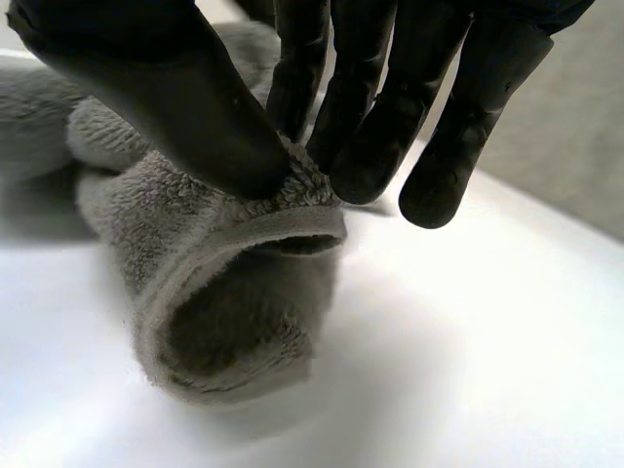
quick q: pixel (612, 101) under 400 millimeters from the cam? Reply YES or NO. NO
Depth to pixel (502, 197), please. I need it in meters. 0.576 meters from the camera.
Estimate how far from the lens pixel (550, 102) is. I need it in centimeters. Approximately 58.3 centimeters.
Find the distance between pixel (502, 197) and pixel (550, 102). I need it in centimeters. They're about 16.5 centimeters apart.
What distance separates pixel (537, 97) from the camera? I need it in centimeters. Maybe 59.3 centimeters.
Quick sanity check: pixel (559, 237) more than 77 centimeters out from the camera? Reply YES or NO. NO
